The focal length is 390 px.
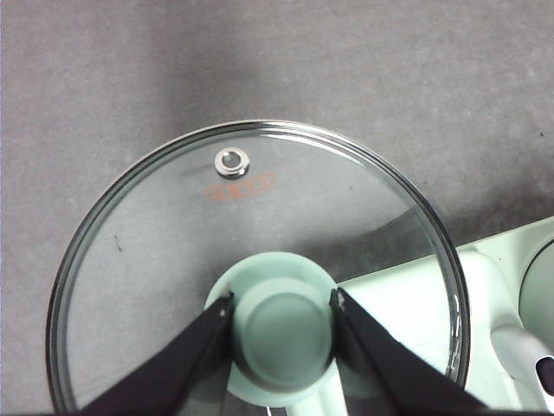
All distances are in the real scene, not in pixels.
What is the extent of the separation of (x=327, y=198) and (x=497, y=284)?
0.167m

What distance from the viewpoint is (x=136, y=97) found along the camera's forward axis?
0.400 metres

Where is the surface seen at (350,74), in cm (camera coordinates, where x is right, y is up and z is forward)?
(7.2, 14.6, 42.7)

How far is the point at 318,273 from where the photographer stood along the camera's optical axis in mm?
117

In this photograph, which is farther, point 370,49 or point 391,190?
point 370,49

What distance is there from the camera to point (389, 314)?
29.3cm

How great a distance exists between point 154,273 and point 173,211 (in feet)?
0.197

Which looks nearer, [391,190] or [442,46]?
[391,190]

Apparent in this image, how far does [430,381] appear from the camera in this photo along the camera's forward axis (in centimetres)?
7.3

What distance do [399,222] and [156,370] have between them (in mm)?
351

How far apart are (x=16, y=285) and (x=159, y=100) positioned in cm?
21.8

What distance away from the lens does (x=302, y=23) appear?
0.435m

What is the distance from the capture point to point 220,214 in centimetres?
38.3

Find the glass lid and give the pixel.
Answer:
(155, 250)

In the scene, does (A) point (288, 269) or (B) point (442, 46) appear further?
(B) point (442, 46)

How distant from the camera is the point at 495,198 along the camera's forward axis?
1.355ft

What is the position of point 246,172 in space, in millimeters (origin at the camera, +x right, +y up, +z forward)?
(-19, 19, 200)

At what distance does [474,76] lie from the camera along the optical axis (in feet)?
1.441
